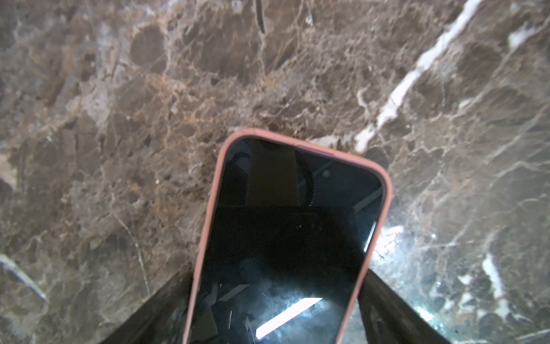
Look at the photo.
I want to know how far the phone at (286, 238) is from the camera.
Approx. 86 mm
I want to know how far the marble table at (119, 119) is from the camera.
Approx. 85 mm
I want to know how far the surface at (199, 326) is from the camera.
Approx. 93 mm
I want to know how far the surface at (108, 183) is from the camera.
Approx. 89 mm
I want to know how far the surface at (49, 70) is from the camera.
Approx. 81 mm
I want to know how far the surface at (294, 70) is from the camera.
Approx. 84 mm
